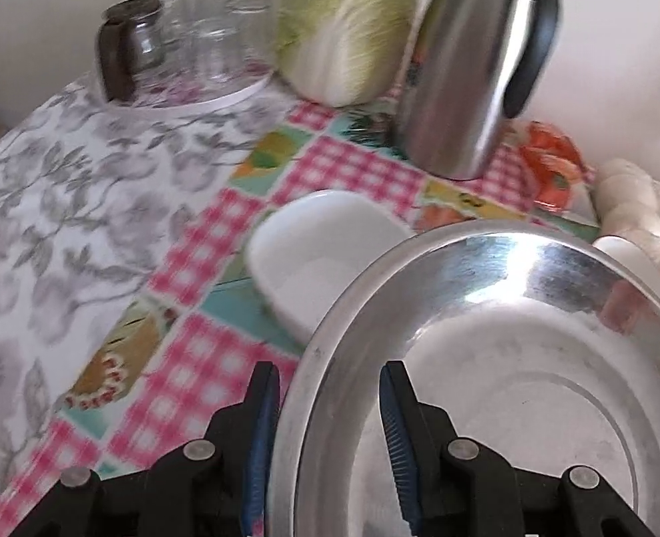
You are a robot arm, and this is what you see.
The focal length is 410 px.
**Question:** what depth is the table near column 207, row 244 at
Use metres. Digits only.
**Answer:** 0.336

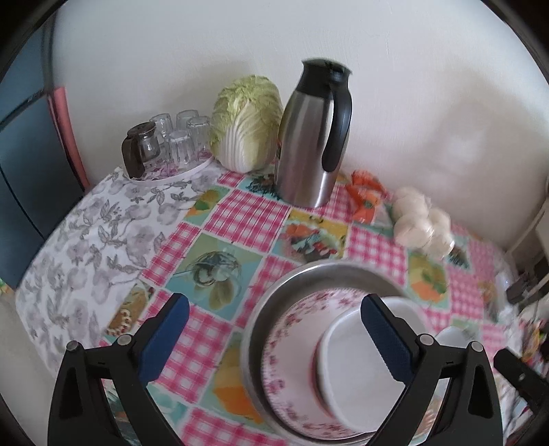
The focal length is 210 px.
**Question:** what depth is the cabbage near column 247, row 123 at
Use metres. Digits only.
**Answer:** 0.339

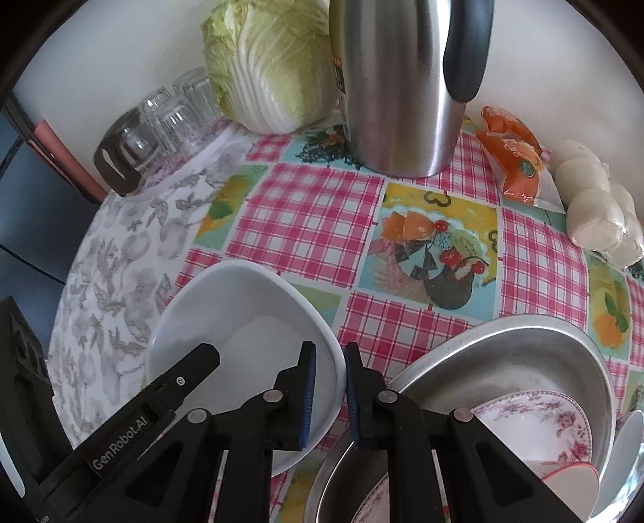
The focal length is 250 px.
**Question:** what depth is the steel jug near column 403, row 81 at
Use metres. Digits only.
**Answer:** 0.132

